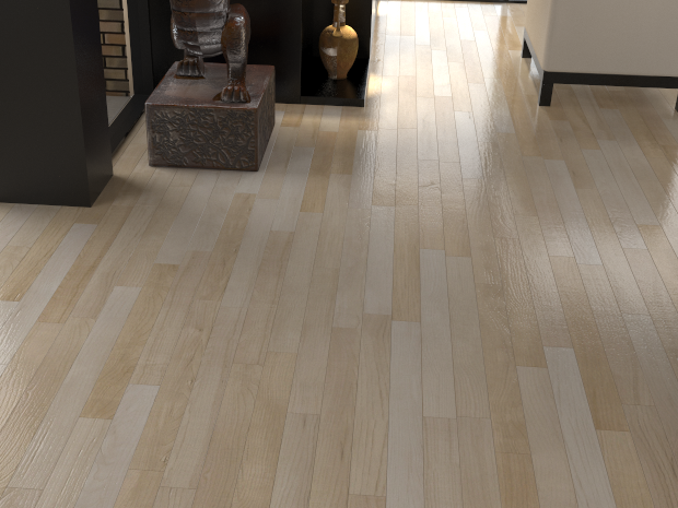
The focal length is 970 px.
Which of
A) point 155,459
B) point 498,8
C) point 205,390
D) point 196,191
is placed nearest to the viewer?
point 155,459

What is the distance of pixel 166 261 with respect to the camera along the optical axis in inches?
144

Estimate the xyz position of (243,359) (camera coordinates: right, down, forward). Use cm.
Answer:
(-31, 34, 308)

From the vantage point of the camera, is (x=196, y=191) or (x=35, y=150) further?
(x=196, y=191)

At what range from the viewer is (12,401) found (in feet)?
9.34

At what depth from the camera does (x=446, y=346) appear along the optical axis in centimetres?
319

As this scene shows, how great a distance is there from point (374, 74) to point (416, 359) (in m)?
3.05

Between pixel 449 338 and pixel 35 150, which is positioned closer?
pixel 449 338

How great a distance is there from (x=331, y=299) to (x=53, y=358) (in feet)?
3.23

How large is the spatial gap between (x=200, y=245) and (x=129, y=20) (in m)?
1.73

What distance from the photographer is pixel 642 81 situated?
5293mm

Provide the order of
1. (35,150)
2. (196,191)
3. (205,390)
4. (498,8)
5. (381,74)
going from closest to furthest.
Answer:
(205,390)
(35,150)
(196,191)
(381,74)
(498,8)

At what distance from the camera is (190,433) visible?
2744 mm

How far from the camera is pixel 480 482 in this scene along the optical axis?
260 centimetres

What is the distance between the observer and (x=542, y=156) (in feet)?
15.5

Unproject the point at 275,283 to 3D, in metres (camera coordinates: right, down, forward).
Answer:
(-0.24, 0.11, 3.53)

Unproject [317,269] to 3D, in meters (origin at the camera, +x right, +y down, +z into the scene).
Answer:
(-0.08, 0.06, 3.64)

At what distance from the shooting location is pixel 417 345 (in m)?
3.19

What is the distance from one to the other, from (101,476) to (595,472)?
4.42ft

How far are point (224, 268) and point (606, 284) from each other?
1.42 meters

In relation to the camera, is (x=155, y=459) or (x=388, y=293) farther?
(x=388, y=293)

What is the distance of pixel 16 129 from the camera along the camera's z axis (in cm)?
392

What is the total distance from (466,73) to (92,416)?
377cm
